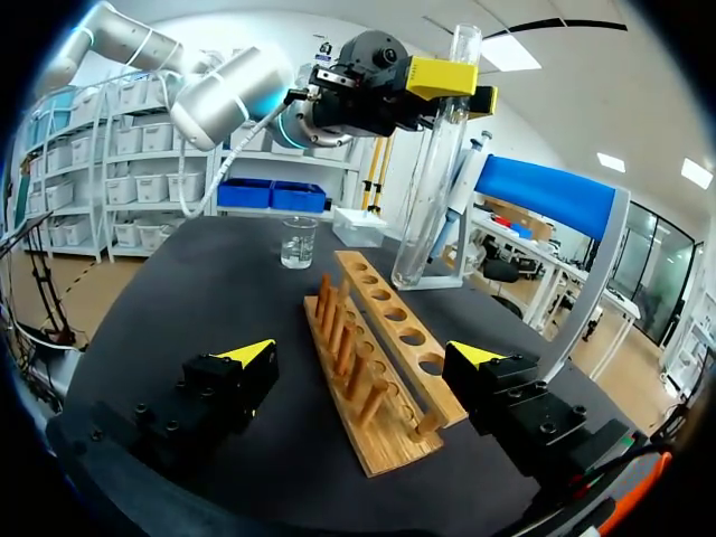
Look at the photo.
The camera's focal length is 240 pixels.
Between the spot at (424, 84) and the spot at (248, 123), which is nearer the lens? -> The spot at (424, 84)
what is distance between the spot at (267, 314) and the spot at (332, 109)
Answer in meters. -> 0.252 metres
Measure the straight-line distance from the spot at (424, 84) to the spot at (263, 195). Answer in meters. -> 1.677 metres
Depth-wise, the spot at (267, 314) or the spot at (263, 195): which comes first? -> The spot at (267, 314)
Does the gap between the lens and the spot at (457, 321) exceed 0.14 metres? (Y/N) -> Y
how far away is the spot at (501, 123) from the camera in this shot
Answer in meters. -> 2.685 metres
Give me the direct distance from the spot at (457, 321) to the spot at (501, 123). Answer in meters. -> 3.765 metres
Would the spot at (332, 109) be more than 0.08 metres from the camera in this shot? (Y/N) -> Y
